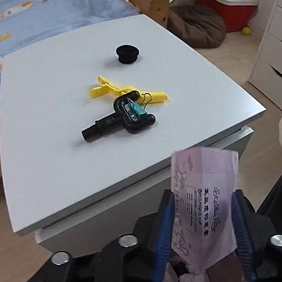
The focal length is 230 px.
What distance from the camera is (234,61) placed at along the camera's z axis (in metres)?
1.243

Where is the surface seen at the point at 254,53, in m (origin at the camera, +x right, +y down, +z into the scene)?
(0.737, -0.606, 1.321)

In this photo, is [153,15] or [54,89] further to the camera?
[153,15]

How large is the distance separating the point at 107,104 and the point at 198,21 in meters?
1.368

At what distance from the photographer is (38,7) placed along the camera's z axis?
2.817 ft

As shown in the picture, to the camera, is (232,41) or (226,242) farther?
(232,41)

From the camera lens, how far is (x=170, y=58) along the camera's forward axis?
36.3 cm

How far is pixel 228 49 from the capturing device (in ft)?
4.378

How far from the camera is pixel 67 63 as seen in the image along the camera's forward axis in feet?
1.199

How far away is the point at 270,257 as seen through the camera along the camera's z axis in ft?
0.207

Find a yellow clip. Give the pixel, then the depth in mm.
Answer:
(110, 89), 300 mm

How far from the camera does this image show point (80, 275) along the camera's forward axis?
71 millimetres

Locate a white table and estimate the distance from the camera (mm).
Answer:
(58,158), 244 mm

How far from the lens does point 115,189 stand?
23.2 cm

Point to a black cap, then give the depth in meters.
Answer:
[127, 54], 0.342 meters

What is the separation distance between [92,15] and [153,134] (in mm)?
602

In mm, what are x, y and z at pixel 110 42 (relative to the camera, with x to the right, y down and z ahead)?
(-66, -182, 405)

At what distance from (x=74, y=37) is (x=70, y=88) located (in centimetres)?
18.2

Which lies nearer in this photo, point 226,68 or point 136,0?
point 136,0

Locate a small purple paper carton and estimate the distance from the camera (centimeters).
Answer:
(204,198), 10.7 centimeters

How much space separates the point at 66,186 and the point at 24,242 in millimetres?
610
